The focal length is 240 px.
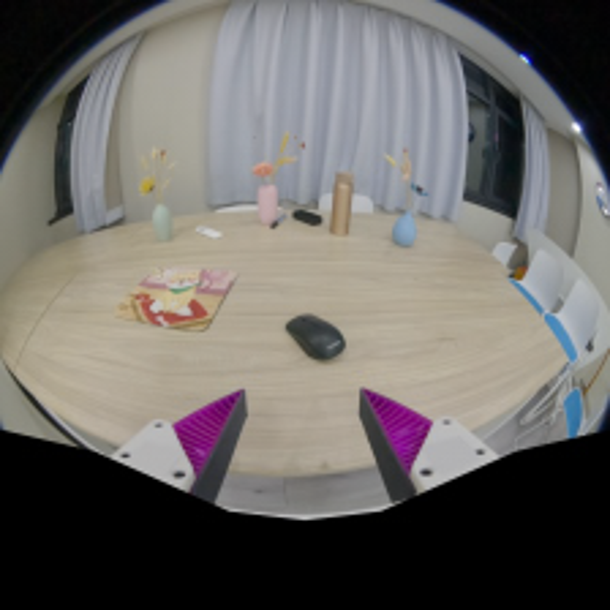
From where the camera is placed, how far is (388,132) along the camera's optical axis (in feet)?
3.646

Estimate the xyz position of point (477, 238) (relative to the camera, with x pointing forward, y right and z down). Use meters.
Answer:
(1.525, 1.425, -0.544)

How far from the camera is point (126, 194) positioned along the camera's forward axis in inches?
44.68

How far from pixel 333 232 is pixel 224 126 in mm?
945

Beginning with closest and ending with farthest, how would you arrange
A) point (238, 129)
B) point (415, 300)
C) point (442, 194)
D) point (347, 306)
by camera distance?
point (347, 306)
point (415, 300)
point (238, 129)
point (442, 194)

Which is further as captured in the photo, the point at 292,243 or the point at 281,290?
the point at 292,243

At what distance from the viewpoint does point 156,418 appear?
250 mm

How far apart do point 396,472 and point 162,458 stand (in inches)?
3.74

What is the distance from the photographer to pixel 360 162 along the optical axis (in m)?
1.218

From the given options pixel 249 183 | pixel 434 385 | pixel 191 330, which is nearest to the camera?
pixel 434 385

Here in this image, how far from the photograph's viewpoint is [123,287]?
1.586 ft

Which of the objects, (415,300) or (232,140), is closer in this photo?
(415,300)

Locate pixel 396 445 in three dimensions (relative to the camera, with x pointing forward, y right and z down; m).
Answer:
(0.088, 0.041, 0.064)

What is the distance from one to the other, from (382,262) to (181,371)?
22.20 inches

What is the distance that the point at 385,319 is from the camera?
0.446 meters

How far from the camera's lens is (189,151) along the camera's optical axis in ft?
3.536

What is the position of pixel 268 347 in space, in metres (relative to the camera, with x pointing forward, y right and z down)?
(0.376, -0.060, 0.069)

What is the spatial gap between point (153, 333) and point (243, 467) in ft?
0.954

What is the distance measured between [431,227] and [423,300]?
2.346 feet

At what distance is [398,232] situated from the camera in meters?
0.716

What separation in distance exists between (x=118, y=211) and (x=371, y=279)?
163.3 centimetres

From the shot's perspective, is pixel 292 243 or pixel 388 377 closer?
pixel 388 377

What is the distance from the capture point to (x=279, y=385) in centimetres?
32.1
